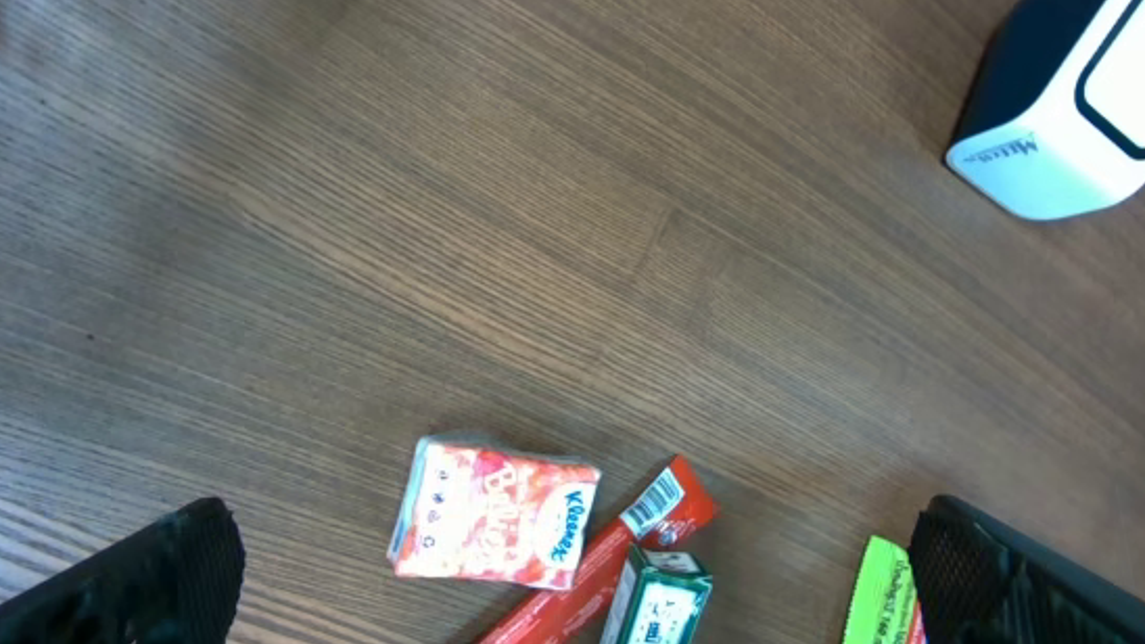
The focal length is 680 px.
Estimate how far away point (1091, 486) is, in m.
0.431
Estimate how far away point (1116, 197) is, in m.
0.354
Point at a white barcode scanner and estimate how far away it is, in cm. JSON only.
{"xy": [1114, 49], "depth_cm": 32.1}
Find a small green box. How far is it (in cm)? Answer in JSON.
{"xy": [665, 586], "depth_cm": 28.0}
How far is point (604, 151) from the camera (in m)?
0.308
